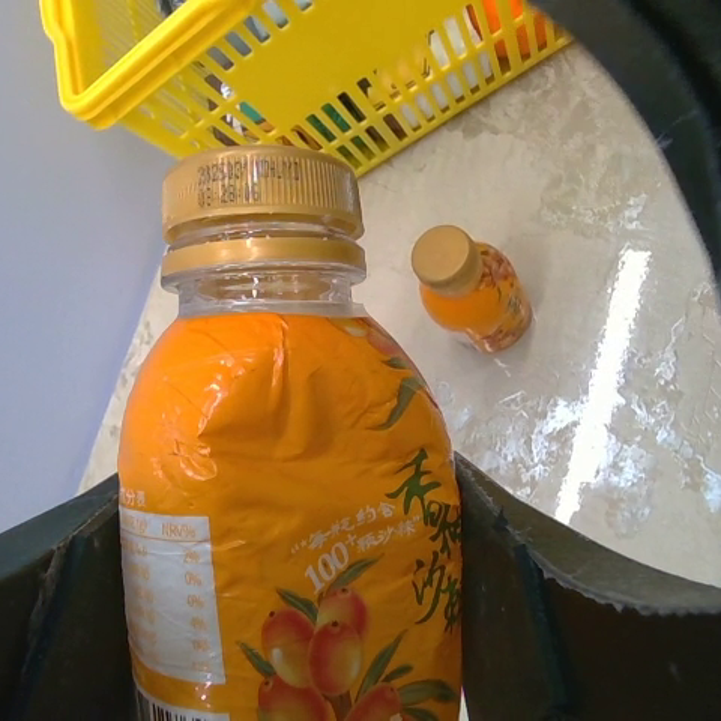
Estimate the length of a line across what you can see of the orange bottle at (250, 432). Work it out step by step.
Actual size ≈ 5.8 cm
Endpoints: (122, 432), (446, 432)
Size in the image = 446 - 122 = 324 px
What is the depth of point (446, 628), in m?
0.103
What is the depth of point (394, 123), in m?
0.504
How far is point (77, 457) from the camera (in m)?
0.629
